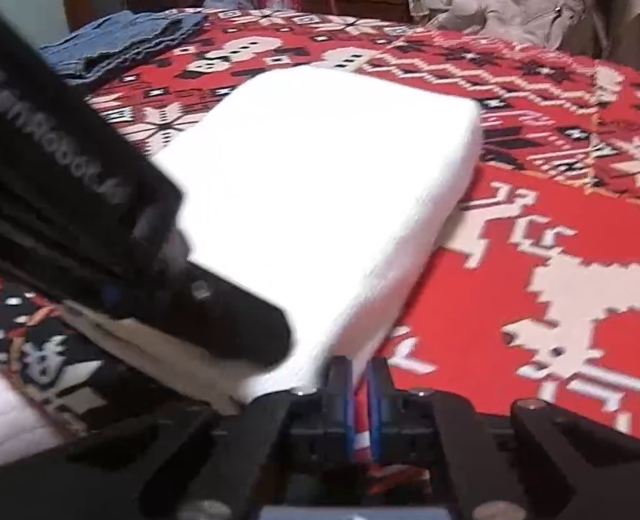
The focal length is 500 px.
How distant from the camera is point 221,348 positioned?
0.143m

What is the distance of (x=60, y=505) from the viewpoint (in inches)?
2.09

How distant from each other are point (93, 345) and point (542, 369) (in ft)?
0.625

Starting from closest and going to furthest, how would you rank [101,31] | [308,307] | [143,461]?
[143,461] < [308,307] < [101,31]

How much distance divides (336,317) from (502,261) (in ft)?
0.361

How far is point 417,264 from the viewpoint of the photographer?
0.686 ft

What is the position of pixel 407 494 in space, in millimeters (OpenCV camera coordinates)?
(25, 71, 138)

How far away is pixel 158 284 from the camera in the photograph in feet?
0.338

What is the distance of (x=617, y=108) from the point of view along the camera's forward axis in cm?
37.9

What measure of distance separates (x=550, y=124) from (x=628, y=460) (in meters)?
0.343

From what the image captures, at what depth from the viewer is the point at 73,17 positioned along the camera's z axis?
166.6cm

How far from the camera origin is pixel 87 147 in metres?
0.077

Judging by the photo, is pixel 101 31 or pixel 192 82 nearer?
pixel 192 82

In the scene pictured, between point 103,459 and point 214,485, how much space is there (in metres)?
0.021

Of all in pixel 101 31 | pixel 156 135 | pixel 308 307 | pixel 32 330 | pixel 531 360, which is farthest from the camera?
pixel 101 31

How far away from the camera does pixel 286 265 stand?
0.180 m

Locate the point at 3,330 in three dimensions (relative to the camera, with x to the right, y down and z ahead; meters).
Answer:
(-0.164, 0.037, 0.221)

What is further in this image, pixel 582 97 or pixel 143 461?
pixel 582 97

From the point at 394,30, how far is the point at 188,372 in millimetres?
525

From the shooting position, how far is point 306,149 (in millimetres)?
236

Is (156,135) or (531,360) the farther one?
(156,135)

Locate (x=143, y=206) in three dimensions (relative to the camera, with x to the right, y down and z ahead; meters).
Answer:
(-0.033, -0.010, 0.090)

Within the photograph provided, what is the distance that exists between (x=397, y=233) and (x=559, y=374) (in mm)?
87
